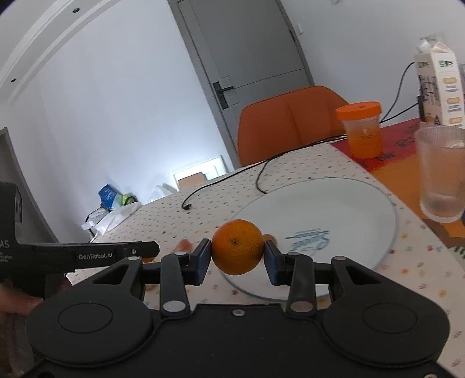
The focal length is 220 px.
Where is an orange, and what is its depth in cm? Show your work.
Location: (238, 242)
Edges: (237, 219), (237, 275)
Size in the image = 275 - 219 = 56 px
True size: about 3.4 cm
Depth = focal length * true size / size in the image = 220 * 3.4 / 56 = 13.4 cm
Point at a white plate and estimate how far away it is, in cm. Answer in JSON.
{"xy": [320, 218], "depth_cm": 27.6}
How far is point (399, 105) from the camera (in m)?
0.718
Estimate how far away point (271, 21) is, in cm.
138.1
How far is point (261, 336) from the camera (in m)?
0.046
